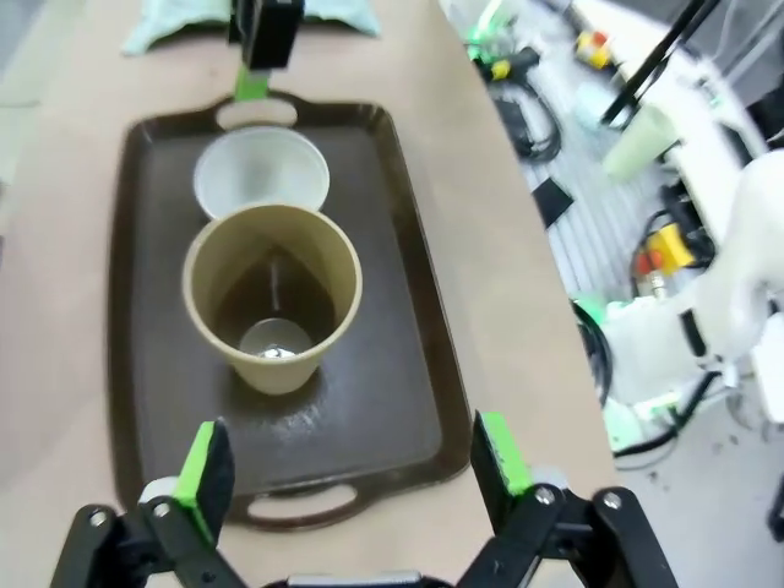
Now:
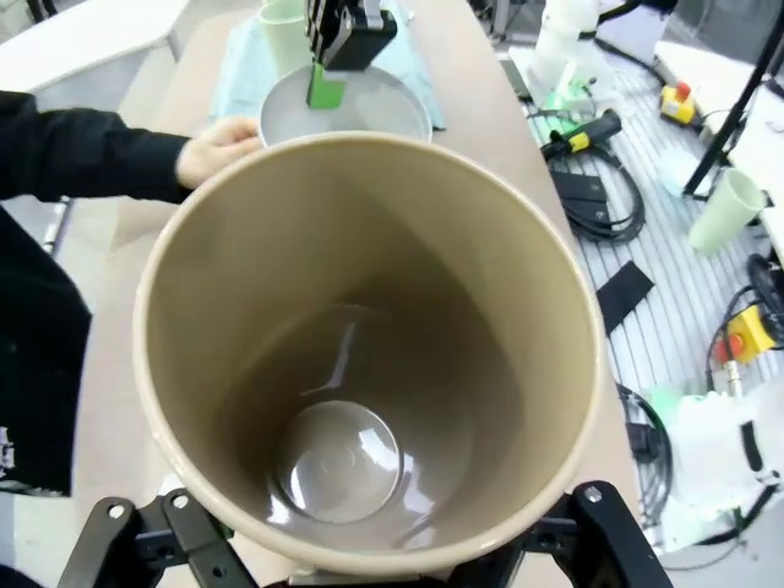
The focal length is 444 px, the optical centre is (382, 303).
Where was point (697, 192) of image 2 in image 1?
[612, 125]
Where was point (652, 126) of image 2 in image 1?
[567, 67]
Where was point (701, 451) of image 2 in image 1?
[638, 345]
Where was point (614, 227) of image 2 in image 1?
[533, 147]
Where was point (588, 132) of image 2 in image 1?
[508, 64]
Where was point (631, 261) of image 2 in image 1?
[550, 179]
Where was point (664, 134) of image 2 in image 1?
[578, 75]
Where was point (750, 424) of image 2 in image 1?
[689, 312]
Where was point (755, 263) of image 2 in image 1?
[668, 191]
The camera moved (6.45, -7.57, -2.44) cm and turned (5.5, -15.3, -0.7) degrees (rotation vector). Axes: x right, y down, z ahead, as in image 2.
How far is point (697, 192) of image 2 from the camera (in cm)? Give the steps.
Same point in image 1: (612, 125)
Lens distortion: too large to triangulate
Estimated depth ≈ 65.2 cm
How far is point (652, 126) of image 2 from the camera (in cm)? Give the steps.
Same point in image 1: (567, 67)
Lens distortion: too large to triangulate
Estimated depth ≈ 81.0 cm
